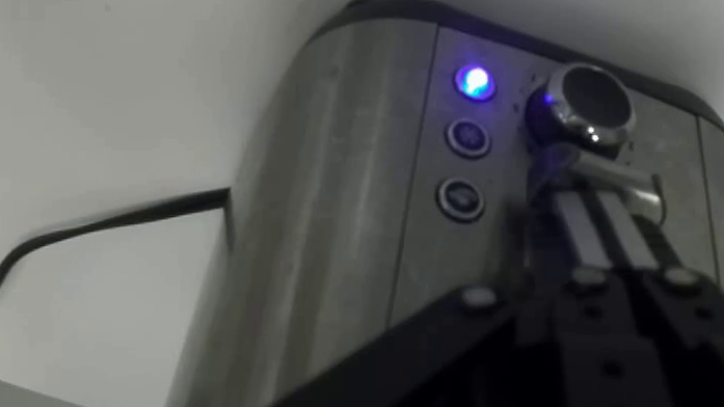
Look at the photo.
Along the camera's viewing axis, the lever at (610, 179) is 6.8 inches out.
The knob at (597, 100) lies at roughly 7.4 inches from the camera.
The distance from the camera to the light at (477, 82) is 7.8 inches.
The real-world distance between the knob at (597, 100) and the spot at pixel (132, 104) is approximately 7.0 inches.
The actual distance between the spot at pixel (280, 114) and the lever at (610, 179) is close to 3.6 inches.
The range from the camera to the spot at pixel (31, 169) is 13.1 inches.
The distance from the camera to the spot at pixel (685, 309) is 4.6 inches.
